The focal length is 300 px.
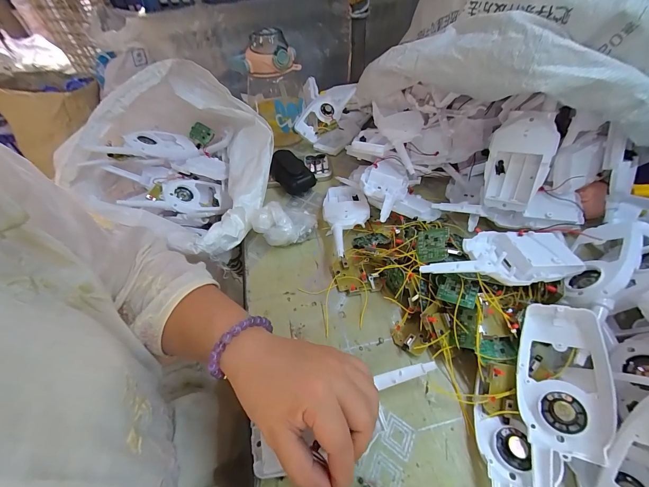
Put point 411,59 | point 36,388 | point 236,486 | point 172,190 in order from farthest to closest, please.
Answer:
point 172,190 → point 411,59 → point 236,486 → point 36,388

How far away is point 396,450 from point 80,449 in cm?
21.8

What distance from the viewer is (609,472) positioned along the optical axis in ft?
0.657

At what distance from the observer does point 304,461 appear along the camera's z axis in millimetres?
194

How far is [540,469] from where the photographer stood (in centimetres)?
21.6

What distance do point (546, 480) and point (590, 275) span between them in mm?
190

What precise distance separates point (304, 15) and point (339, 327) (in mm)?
959

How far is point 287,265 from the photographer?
38.9 cm

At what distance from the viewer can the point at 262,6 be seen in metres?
0.882

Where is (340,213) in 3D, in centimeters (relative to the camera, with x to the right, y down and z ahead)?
(2.1, -4.1, 39.8)

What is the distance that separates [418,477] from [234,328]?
185 mm

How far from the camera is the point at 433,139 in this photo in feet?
1.495

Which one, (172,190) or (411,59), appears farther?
(172,190)

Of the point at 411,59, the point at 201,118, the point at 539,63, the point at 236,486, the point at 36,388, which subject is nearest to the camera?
the point at 36,388

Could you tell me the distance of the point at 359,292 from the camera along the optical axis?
0.348 meters

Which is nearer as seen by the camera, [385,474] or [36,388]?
[36,388]

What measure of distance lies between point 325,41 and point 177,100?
59.6 cm

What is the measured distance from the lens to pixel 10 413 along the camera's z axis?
5.75 inches

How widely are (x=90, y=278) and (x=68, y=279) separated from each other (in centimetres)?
1.2

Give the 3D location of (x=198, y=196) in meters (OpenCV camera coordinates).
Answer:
(-0.203, -0.075, 0.476)

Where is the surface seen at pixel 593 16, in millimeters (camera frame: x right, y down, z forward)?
(233, -197, 257)

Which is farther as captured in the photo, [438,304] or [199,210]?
[199,210]

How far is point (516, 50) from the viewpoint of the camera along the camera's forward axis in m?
0.275
